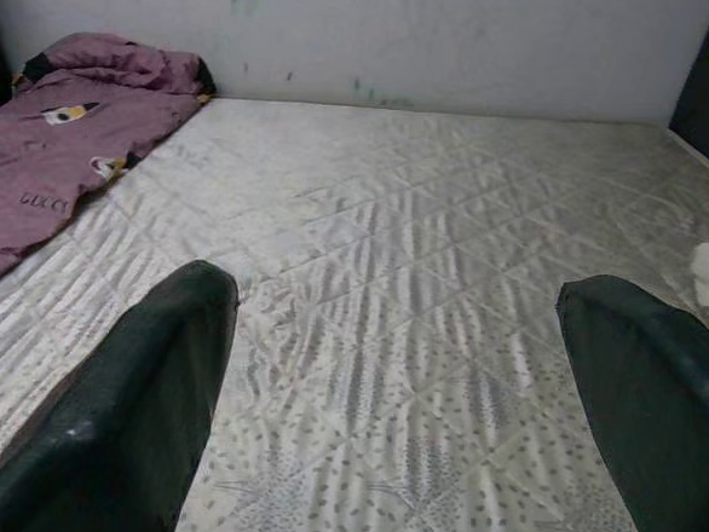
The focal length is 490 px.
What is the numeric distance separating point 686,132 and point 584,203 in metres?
0.514

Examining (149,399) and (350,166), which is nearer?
(149,399)

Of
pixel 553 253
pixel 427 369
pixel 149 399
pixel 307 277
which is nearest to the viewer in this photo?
pixel 149 399

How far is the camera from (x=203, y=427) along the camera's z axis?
0.085 meters

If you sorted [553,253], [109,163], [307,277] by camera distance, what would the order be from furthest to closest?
1. [109,163]
2. [553,253]
3. [307,277]

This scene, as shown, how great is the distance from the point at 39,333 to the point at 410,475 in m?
0.492

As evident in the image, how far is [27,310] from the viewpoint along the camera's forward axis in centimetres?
66.5

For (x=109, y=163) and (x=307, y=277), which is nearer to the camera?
(x=307, y=277)

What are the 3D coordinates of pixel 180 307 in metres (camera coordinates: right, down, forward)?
(-0.027, 0.006, 0.076)

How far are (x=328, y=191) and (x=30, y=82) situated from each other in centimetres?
95.5

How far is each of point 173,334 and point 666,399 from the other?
2.79 inches

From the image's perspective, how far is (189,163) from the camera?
103.8 cm

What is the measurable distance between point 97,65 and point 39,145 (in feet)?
1.301

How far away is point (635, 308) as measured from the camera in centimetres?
8.1

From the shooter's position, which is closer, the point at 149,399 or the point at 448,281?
the point at 149,399

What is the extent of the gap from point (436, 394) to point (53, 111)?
1109 mm

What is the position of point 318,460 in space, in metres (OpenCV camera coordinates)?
(-0.036, 0.194, 0.493)

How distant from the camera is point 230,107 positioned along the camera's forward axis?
131.7 centimetres

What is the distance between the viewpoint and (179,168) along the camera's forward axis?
1016mm

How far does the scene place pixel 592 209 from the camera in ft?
3.083

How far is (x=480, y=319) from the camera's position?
26.46 inches

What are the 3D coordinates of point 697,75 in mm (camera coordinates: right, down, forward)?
(840, -467, 1205)

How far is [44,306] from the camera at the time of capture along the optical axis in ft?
2.198
